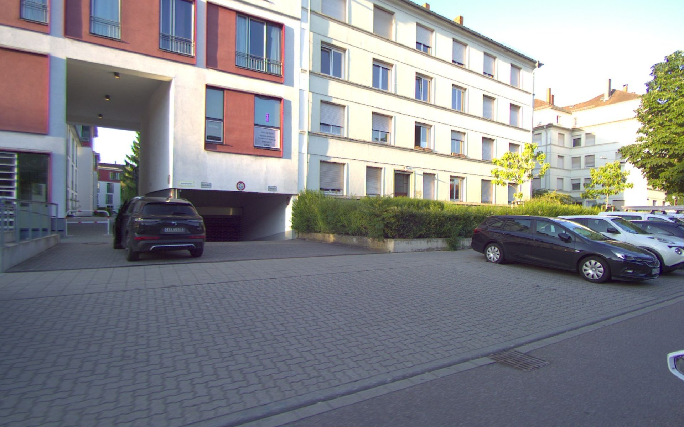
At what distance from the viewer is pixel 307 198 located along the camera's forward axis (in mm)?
16935

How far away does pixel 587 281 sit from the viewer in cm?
825

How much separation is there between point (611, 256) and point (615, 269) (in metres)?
0.30

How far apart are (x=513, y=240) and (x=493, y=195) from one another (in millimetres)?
18178

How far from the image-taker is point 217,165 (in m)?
15.8

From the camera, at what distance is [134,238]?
27.8ft

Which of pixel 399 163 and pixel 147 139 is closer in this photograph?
pixel 147 139

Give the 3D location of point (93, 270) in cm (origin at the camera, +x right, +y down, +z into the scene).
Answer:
(-540, 112, 756)

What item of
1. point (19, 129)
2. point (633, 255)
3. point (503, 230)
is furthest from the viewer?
point (19, 129)

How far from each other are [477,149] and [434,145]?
14.9ft

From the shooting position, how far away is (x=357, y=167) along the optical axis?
19787mm

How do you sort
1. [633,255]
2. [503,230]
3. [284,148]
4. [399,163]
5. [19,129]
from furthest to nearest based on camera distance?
[399,163], [284,148], [19,129], [503,230], [633,255]

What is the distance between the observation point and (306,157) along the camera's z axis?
18016mm

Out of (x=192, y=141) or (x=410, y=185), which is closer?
(x=192, y=141)

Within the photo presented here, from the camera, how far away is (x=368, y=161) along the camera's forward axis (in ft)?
66.2

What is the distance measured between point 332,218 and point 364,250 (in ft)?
9.51

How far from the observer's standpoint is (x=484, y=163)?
2613cm

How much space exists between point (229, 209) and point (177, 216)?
14864 millimetres

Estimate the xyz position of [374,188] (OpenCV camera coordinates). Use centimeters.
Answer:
(174, -159, 2069)

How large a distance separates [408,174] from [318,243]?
32.5 ft

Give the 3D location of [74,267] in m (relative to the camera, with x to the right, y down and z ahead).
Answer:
(-6.01, 1.10, 7.80)

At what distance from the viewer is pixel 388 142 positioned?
69.5 feet

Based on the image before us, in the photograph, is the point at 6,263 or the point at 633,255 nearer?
the point at 6,263
